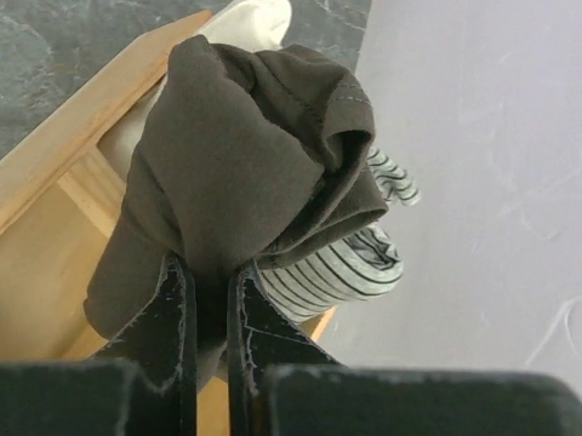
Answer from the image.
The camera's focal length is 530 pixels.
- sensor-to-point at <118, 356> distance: 7.6 cm.
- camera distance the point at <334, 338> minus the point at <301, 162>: 23.0 cm.
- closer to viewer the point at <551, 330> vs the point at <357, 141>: The point at <357, 141>.
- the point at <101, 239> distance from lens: 23.0 cm.
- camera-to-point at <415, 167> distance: 36.4 cm.
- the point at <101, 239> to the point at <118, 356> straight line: 16.5 cm.
